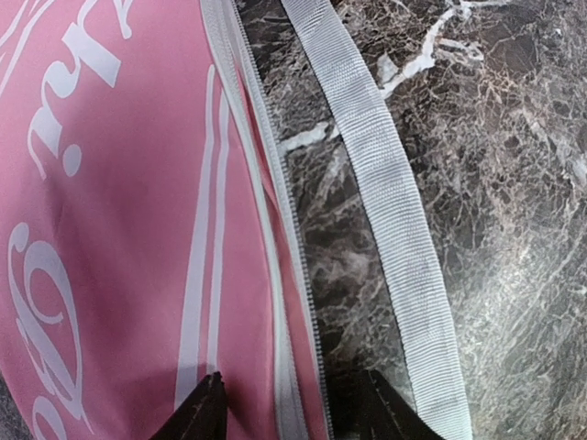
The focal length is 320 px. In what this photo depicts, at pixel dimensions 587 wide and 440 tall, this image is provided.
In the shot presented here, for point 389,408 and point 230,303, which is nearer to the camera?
point 389,408

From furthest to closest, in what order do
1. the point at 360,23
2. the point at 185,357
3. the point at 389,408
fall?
the point at 360,23, the point at 185,357, the point at 389,408

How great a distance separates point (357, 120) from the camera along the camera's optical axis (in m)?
0.107

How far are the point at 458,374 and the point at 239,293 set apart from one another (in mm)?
83

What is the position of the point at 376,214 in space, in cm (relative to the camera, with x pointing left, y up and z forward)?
(-3.1, 0.2, 10.3)

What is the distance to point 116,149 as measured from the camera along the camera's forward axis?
9.9 cm

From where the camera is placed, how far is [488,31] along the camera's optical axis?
0.104 m

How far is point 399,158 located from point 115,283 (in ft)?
0.351

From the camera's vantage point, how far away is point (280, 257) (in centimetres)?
9.4

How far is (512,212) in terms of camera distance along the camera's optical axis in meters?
0.096

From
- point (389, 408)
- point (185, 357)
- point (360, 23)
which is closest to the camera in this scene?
point (389, 408)

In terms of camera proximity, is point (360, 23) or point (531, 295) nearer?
point (531, 295)

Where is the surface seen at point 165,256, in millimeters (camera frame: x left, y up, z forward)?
(38, -11, 94)

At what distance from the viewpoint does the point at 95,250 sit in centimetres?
9.6

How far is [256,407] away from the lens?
8.7 centimetres

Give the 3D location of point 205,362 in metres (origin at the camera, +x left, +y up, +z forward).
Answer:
(0.025, -0.044, 0.088)

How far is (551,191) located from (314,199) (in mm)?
97

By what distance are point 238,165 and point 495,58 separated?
0.387ft

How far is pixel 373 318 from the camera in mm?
99

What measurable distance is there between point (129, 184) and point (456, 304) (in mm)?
119

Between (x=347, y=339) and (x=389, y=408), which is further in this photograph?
(x=347, y=339)

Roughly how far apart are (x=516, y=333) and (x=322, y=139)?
104 millimetres

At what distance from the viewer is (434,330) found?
0.315ft
